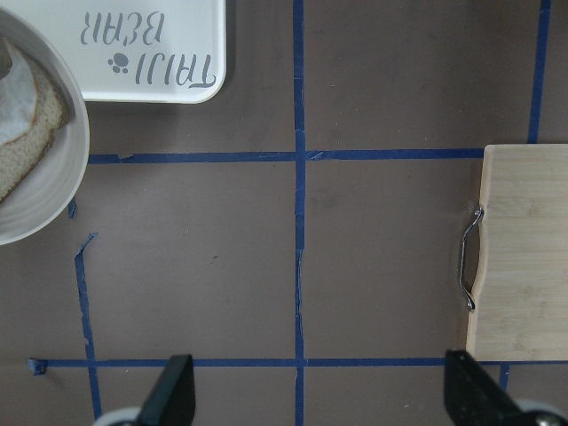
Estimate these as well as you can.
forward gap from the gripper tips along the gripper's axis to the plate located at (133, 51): 26.6 cm
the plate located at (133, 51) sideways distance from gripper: 16.4 cm to the left
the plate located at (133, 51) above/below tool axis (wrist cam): 19.6 cm up
